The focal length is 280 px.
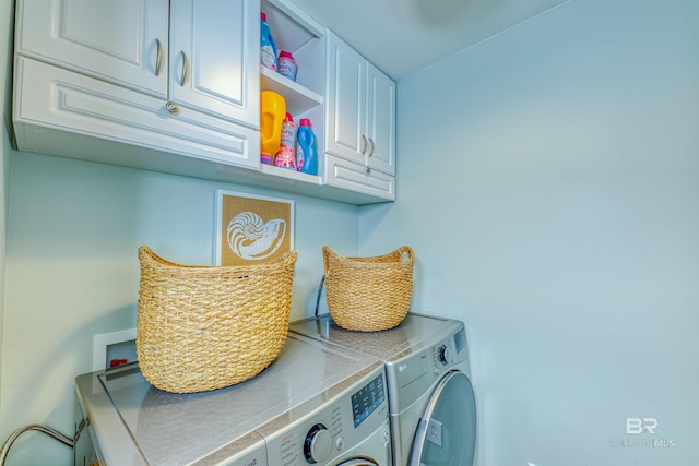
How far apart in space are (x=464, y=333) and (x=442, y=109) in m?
1.19

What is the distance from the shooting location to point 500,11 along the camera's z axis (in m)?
1.23

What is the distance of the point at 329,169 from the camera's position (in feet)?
4.17

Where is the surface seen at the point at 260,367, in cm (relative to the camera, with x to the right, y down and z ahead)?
(-26, 39, 81)

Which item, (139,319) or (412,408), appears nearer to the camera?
(139,319)

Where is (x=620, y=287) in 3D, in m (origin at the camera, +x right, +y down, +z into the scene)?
(1.02, 0.21, 1.06)

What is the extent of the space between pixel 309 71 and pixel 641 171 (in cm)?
140

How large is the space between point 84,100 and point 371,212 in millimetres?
1420

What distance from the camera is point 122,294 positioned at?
0.97 meters

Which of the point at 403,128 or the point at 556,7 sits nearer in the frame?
the point at 556,7

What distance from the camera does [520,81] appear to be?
1304 millimetres

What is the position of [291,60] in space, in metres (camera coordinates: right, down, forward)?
(-0.26, -0.78, 1.26)

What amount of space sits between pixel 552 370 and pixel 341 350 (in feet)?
3.00

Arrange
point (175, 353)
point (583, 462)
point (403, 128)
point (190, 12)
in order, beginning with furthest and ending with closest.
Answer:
point (403, 128)
point (583, 462)
point (190, 12)
point (175, 353)

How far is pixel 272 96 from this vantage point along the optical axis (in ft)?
3.58

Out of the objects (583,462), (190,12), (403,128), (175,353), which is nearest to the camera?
(175,353)

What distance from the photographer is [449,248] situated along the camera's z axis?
1.50 m

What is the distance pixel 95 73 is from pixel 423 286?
5.07 feet

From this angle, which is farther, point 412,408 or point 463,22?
point 463,22

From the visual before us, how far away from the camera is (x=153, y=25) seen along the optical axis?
0.78m

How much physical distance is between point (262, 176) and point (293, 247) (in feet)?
1.56

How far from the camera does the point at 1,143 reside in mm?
609

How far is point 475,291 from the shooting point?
4.61 ft
